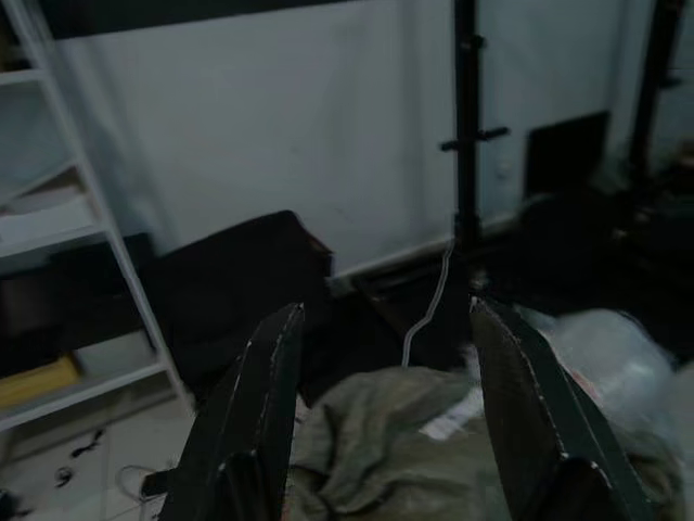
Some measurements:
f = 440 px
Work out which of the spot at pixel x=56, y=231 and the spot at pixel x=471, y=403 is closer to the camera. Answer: the spot at pixel x=471, y=403
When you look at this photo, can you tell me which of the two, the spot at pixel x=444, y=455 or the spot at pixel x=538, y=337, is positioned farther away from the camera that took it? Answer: the spot at pixel x=444, y=455
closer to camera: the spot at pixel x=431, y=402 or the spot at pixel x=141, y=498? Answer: the spot at pixel x=431, y=402
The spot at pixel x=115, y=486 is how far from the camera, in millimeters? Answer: 1161 mm
